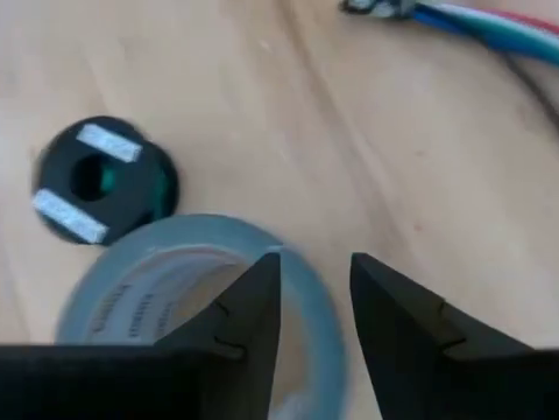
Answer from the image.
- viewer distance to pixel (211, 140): 220 millimeters
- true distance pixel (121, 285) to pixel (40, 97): 172 millimeters
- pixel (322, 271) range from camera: 199 millimeters
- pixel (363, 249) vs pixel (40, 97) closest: Pixel (363, 249)
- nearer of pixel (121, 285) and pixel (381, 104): Pixel (121, 285)
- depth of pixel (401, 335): 72 millimeters
